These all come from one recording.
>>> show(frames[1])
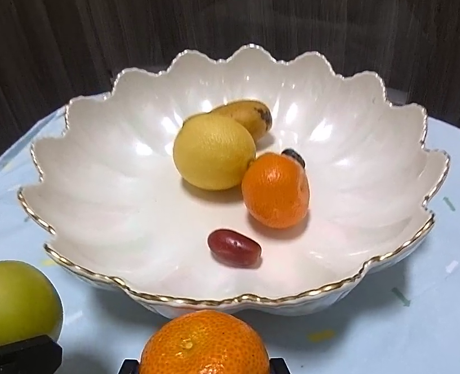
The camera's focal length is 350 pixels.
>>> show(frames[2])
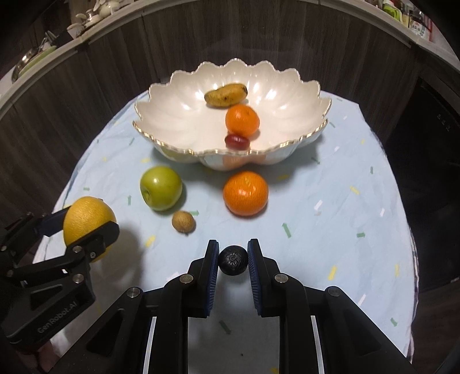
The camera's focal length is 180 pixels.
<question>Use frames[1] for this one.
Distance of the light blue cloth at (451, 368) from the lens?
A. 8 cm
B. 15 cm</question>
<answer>B. 15 cm</answer>
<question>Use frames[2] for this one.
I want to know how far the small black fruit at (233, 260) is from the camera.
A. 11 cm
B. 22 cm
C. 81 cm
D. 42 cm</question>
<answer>A. 11 cm</answer>
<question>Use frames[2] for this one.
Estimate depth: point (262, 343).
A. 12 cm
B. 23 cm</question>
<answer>A. 12 cm</answer>
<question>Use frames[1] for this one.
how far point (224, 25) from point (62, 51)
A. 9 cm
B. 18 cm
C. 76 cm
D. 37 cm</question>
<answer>D. 37 cm</answer>
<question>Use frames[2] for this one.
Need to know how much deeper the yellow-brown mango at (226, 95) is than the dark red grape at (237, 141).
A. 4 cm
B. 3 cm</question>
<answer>A. 4 cm</answer>
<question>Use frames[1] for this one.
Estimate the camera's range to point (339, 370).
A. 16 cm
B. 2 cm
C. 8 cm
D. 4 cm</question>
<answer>A. 16 cm</answer>
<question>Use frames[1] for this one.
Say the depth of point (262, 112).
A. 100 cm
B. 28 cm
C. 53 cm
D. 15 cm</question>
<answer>B. 28 cm</answer>
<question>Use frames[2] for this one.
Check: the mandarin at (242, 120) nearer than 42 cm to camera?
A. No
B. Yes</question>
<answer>B. Yes</answer>
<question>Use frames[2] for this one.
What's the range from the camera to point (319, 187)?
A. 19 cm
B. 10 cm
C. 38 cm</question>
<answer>A. 19 cm</answer>
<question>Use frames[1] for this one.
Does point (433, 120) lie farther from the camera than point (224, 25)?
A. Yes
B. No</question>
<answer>B. No</answer>
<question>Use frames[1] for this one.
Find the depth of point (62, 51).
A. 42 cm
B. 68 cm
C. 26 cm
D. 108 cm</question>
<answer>B. 68 cm</answer>
